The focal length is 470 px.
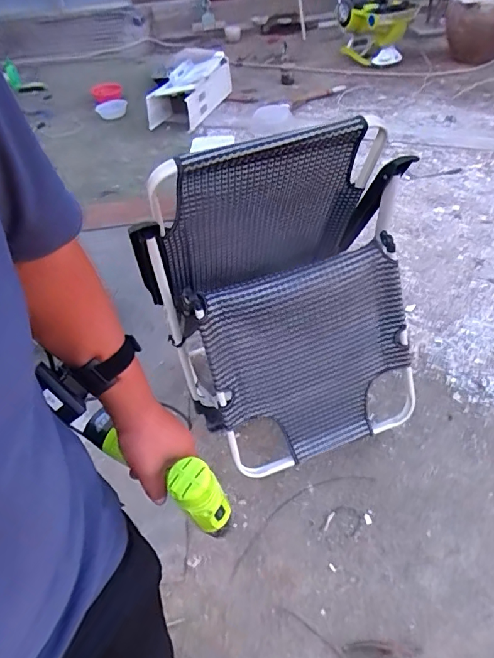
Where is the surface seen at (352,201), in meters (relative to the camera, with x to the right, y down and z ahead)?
(0.310, -0.374, 1.374)

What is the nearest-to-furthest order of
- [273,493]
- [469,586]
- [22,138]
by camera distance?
[22,138]
[469,586]
[273,493]

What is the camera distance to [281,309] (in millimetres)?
1177

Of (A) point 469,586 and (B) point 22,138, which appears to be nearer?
(B) point 22,138

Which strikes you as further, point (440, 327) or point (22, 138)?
point (440, 327)

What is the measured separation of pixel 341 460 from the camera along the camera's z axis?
139.1 centimetres

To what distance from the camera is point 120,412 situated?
0.52 m

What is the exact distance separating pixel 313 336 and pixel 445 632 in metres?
0.73

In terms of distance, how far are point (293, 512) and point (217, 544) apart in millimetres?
226

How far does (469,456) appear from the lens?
1.35 m

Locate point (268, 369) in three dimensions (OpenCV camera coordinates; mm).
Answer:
(56, 104, 1199)

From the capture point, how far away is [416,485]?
1305mm

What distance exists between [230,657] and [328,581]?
0.29 m

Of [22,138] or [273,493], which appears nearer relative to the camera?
[22,138]

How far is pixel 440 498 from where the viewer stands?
1.27m

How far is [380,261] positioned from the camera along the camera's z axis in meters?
1.23

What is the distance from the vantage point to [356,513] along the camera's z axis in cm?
126.4

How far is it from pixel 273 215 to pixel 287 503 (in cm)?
83.0

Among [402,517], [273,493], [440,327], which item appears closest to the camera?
[402,517]

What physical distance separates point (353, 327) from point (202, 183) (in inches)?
22.04

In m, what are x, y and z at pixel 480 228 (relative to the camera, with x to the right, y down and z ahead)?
(1.128, -0.487, 2.256)

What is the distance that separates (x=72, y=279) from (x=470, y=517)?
1.21 meters

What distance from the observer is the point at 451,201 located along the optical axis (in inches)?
99.50
